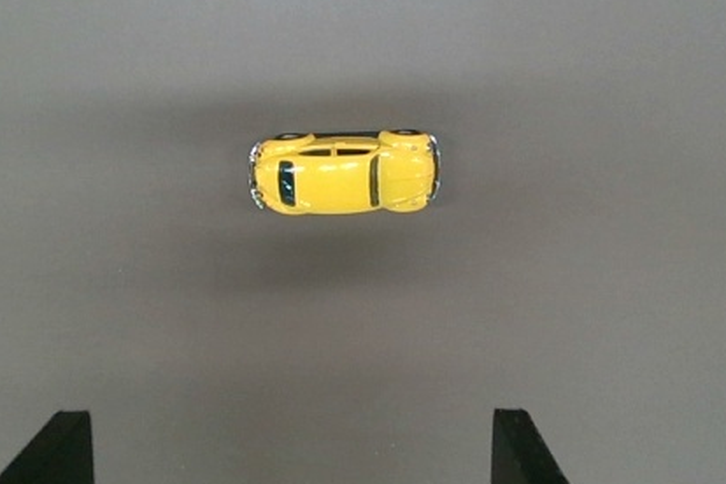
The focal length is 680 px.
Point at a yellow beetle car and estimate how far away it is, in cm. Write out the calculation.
Position in the image: (376, 169)
Edge pixels: (249, 175), (438, 169)
Apparent size = √((438 - 249)² + (175 - 169)²) = 189 px
Actual size ≈ 11.0 cm
Distance from the camera = focal length × actual size / apparent size = 680 × 11.0 / 189 = 39.6 cm
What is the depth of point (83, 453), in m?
0.147
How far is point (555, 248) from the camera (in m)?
0.431
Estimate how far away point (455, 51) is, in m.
0.399
